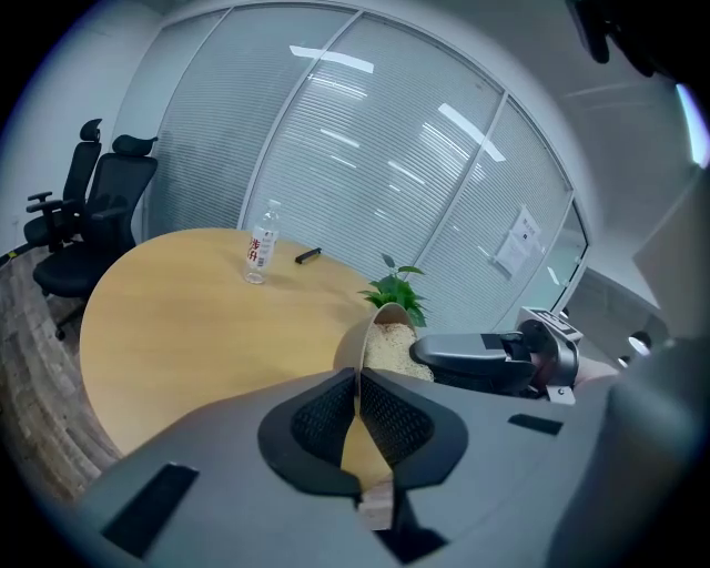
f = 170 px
1. Say how far the surface at (243, 361) is from the surface at (310, 334). Roughly is fine.
16 cm
2. Which one is less deep in the scene, the surface at (452, 261) or the surface at (273, 163)?
The surface at (273, 163)
3. What depth does the camera see the surface at (243, 361) at? Roughly is fine.
24 cm
4. Tell me if the surface at (282, 312) is beyond 20 cm from the camera. Yes or no?
Yes
5. What's the as-the-crow-flies distance from the surface at (484, 233) to the surface at (282, 312)? Roughly is fine.
122 cm
6. Is the surface at (484, 233) in excess of 140 cm from the lens? Yes or no?
No
7. What is the depth value of the surface at (310, 334)? Roughly is fine.
37 cm
8. What's the distance between the surface at (358, 135) and the surface at (452, 261)? Roughly is fine.
93 cm
